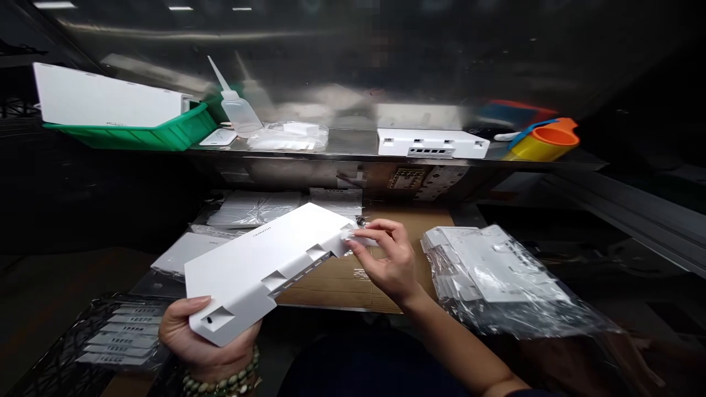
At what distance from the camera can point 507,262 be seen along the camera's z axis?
423 mm

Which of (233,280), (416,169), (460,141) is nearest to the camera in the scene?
(233,280)

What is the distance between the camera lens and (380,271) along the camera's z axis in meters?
0.22

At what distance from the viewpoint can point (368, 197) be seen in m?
0.75

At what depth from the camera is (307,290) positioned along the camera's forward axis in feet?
1.64

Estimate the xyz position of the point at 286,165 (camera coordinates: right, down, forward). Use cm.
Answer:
(-31.1, -22.0, 84.2)

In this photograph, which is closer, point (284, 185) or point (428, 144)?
point (428, 144)

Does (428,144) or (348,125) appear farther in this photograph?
(348,125)

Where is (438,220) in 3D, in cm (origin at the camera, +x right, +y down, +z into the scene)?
(36.5, 11.1, 71.2)

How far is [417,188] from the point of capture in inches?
27.62

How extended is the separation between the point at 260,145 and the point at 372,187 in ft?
1.51

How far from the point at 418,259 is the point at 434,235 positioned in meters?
0.17

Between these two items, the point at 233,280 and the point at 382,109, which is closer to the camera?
the point at 233,280

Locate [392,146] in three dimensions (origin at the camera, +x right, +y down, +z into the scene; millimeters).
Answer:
(92, -153, 374)

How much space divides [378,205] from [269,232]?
0.55m

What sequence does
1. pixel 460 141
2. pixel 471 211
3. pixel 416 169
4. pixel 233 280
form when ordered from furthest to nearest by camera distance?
pixel 471 211 > pixel 416 169 > pixel 460 141 > pixel 233 280

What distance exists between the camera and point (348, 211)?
0.68 m

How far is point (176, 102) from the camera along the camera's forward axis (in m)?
0.35

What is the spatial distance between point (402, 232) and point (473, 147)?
30.4 cm

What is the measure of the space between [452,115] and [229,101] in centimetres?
52.0

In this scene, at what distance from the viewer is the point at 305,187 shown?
748 mm

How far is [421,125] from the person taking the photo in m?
0.45

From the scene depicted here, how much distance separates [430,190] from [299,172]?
594mm
